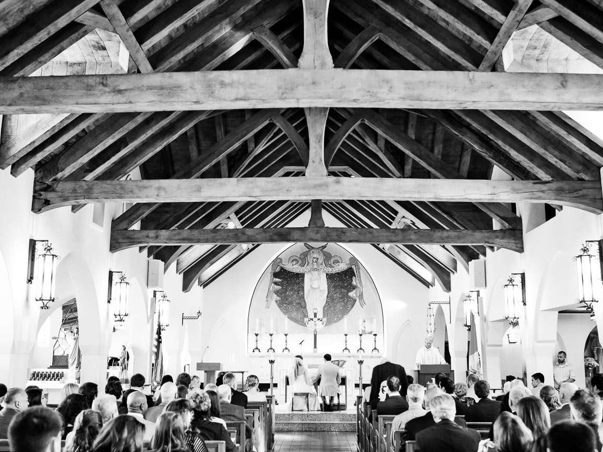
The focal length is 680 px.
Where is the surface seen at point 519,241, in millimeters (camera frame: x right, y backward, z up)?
(3834, -12038, -277)

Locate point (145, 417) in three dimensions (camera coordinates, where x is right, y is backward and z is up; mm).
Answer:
(-1451, -6345, -1790)

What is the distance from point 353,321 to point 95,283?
10.8m

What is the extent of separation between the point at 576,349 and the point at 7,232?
1323cm

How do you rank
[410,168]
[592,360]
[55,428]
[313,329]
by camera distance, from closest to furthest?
[55,428], [410,168], [592,360], [313,329]

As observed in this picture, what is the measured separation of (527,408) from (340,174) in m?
12.6

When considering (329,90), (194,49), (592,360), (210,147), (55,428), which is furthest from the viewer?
(592,360)

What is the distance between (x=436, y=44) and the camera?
25.6ft

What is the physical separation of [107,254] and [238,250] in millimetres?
8200

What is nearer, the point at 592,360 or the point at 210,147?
the point at 210,147

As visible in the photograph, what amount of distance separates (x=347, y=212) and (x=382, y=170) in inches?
185

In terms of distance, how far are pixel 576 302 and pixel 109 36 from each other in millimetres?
7669

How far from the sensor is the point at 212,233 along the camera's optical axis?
1233 cm

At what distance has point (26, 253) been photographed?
891cm

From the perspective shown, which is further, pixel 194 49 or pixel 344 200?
pixel 344 200

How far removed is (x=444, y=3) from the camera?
23.6 ft

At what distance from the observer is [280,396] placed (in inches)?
778

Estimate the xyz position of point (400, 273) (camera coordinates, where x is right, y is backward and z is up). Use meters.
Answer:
(3.03, -20.93, -1.47)

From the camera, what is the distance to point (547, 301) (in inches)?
454

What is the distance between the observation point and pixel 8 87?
5.89 m

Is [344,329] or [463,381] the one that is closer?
[463,381]

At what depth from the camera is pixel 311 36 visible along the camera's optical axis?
5964 mm

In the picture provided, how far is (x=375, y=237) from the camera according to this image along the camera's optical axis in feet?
40.6
